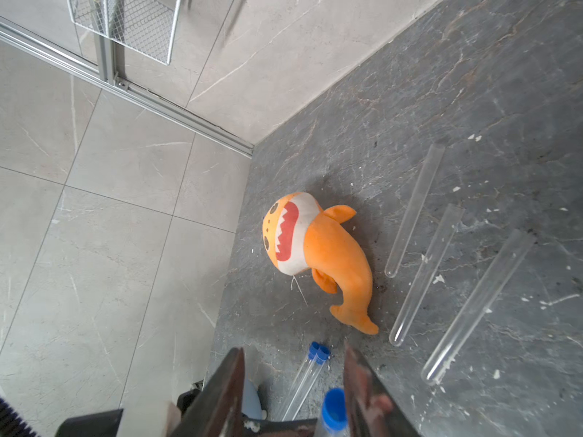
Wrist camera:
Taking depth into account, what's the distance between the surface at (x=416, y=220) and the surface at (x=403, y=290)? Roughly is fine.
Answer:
about 76 mm
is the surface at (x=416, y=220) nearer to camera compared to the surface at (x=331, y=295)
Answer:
yes
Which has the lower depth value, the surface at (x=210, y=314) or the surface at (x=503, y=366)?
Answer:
the surface at (x=503, y=366)
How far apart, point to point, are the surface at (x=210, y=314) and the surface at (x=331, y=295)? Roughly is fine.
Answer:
about 519 mm
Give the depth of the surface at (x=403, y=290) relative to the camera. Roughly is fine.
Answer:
about 273 mm
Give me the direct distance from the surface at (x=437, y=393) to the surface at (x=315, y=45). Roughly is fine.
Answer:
about 520 mm
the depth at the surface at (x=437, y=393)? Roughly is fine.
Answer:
about 222 mm
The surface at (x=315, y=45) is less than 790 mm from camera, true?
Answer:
yes
